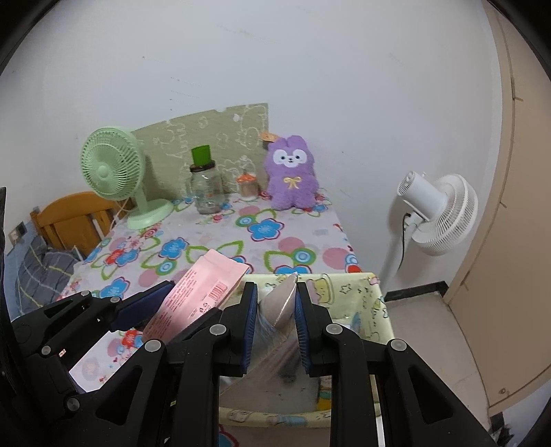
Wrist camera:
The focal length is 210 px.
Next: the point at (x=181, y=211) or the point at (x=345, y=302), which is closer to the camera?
The point at (x=345, y=302).
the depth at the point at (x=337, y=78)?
0.479 m.
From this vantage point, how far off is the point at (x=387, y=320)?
0.168 m.
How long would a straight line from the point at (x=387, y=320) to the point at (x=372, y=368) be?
0.128 m.
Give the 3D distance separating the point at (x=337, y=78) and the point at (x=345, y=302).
0.606 m.
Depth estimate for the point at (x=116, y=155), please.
0.387 m.
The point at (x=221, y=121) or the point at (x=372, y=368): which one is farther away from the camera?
The point at (x=221, y=121).
